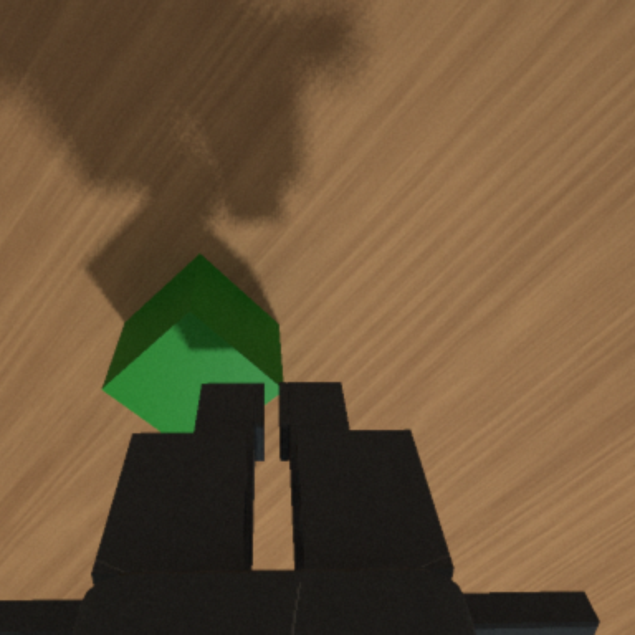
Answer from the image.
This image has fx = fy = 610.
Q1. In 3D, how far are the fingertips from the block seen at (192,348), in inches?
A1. 1.0 in

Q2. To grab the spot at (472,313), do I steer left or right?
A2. right

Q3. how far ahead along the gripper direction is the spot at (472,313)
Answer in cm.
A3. 5.2 cm

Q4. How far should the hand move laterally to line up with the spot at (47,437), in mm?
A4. left by 79 mm

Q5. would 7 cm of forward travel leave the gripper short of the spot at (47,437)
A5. nope

